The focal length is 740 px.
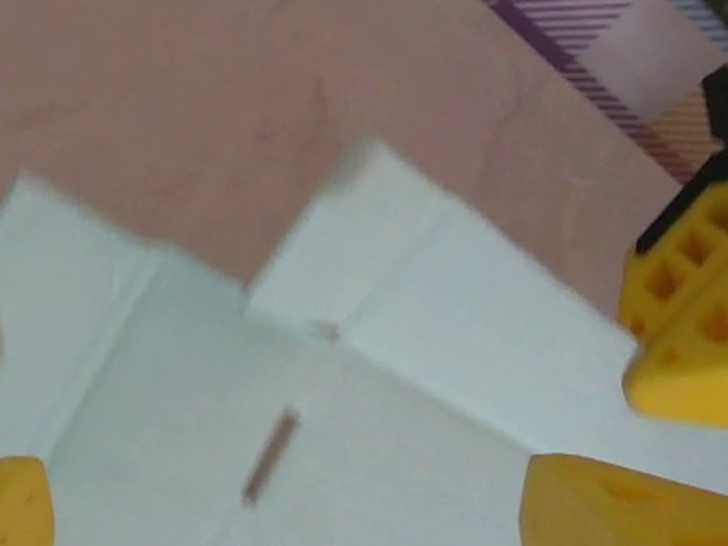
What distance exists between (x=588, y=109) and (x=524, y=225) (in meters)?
0.189

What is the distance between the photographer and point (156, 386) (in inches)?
5.34

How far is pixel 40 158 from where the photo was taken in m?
0.309

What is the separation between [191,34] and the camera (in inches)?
15.89

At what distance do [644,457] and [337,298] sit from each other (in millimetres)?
117

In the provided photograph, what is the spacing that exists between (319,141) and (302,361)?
10.96 inches

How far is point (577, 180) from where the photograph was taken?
1.780 ft

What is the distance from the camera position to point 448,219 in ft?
0.488

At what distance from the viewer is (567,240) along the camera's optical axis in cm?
49.7

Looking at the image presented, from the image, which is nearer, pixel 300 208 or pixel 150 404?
pixel 150 404

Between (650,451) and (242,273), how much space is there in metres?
0.189

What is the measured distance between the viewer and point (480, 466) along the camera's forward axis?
0.184 metres

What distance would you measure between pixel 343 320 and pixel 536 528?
6.3 centimetres

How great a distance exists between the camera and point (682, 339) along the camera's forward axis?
0.631 ft

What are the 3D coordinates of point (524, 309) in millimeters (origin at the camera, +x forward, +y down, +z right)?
(170, 8, 35)

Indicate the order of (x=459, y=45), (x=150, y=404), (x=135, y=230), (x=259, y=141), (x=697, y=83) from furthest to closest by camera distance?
(x=697, y=83)
(x=459, y=45)
(x=259, y=141)
(x=135, y=230)
(x=150, y=404)

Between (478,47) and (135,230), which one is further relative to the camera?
(478,47)

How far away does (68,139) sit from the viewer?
0.321 metres

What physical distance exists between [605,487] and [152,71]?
1.128 feet

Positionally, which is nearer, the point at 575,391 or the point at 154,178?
the point at 575,391

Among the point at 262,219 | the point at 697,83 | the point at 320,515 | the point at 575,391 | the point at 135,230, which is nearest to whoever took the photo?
the point at 320,515

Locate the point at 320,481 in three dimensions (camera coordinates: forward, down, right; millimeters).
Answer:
(160, 44, -10)

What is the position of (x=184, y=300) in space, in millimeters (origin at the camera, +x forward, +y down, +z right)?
(136, 5, -34)
